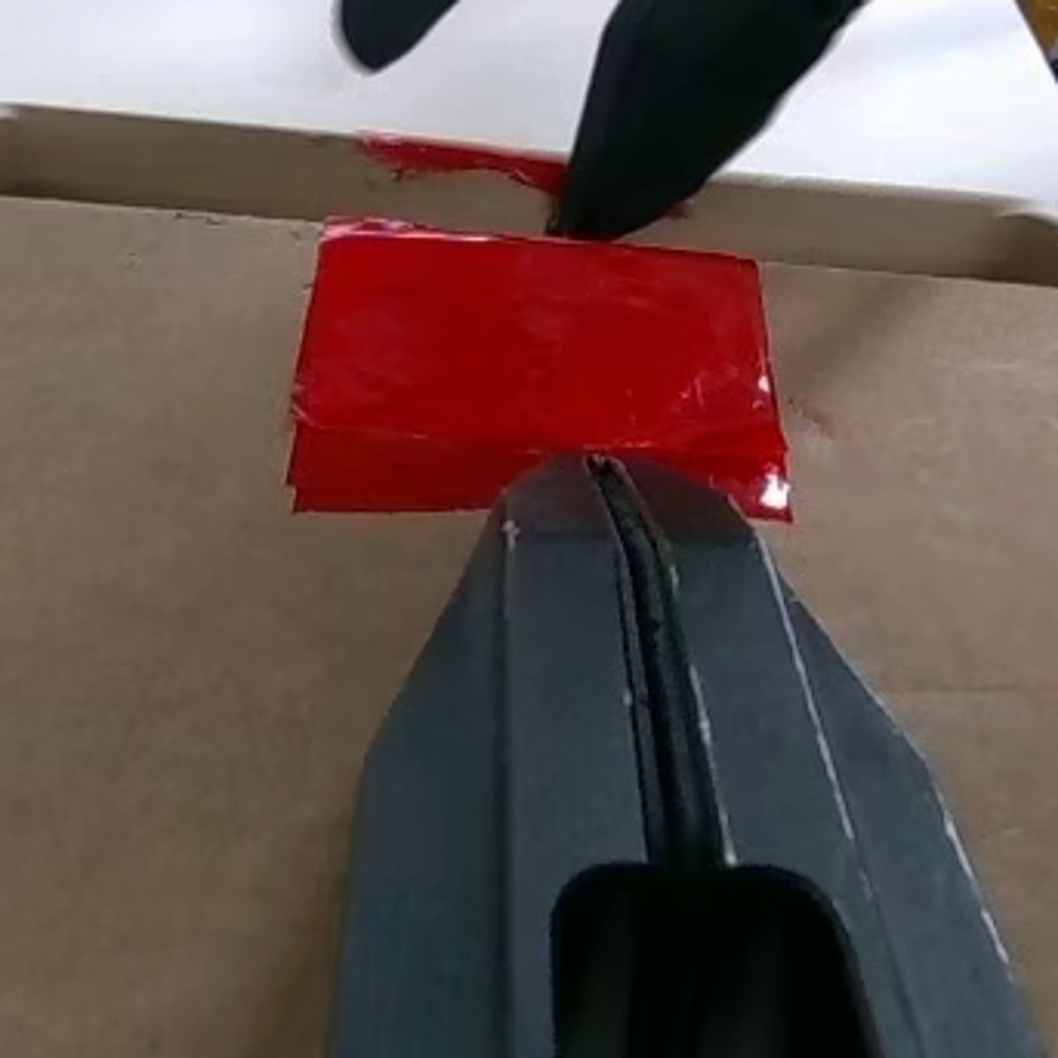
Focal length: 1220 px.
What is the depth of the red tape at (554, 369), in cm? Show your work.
Physical size: about 4.6 cm
Edges: (298, 366), (770, 372)
Size in pixels = sqrt((770 - 298)^2 + (372 - 366)^2) = 472 px
Distance = focal length * physical size / size in pixels = 1220 * 4.6 / 472 = 11.9 cm
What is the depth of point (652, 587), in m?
0.08
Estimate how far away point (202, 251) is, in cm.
12.5
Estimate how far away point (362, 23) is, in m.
0.20
